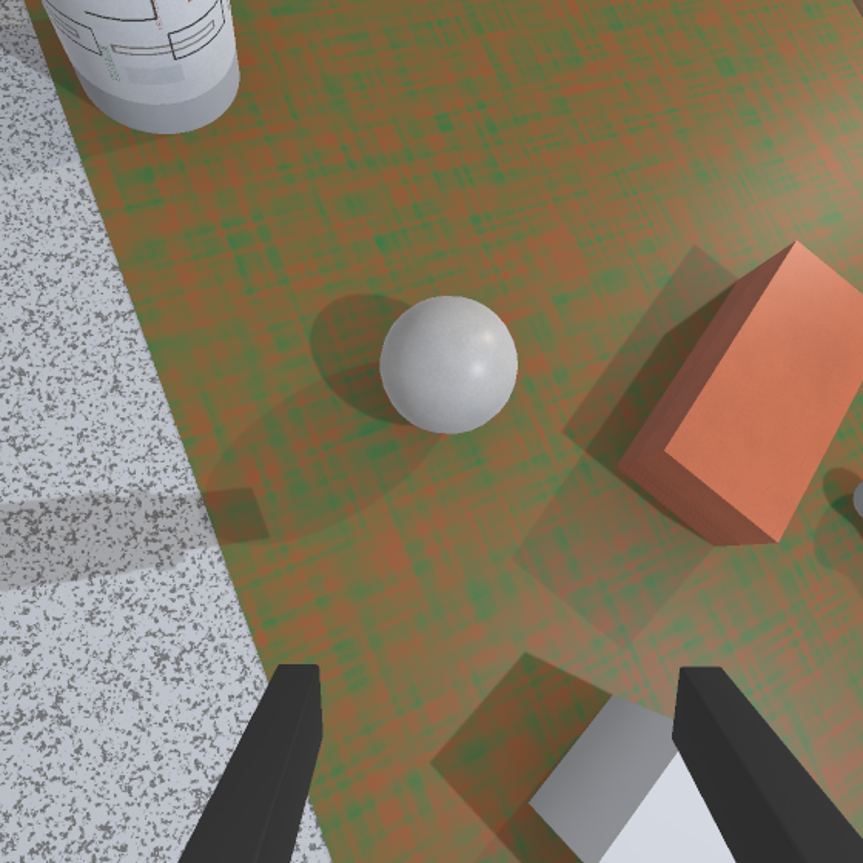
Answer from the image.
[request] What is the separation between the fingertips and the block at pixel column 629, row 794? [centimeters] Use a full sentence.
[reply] The Euclidean distance from the gripper fingertips to the block at pixel column 629, row 794 is 9.4 cm.
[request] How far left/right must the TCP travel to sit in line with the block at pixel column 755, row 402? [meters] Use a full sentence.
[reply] The side offset from the fingertips to the block at pixel column 755, row 402 works out to 0.104 m right.
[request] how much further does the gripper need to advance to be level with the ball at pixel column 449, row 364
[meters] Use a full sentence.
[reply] Depth-wise, along the approach, the ball at pixel column 449, row 364 lies in front of the fingers by 0.090 m.
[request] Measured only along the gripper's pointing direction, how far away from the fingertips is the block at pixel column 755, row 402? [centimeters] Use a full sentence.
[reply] The forward distance from the fingertips along the approach axis to the block at pixel column 755, row 402 is 12.2 cm.
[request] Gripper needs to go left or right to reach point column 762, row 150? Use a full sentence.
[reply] For alignment with point column 762, row 150, the direction of travel is right.
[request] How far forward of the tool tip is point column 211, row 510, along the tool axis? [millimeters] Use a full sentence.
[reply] Projected onto the approach axis, the distance from the fingertips to point column 211, row 510 comes to 97 mm.
